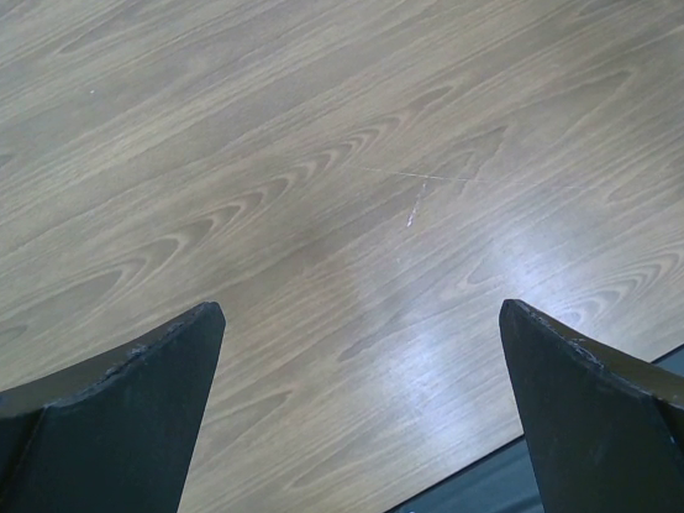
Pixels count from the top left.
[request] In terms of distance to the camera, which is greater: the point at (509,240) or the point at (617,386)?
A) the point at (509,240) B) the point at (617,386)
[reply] A) the point at (509,240)
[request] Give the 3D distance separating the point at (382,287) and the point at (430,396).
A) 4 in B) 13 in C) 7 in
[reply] A) 4 in
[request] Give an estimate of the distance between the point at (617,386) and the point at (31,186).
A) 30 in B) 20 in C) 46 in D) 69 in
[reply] B) 20 in
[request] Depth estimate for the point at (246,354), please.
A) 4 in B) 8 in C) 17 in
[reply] C) 17 in
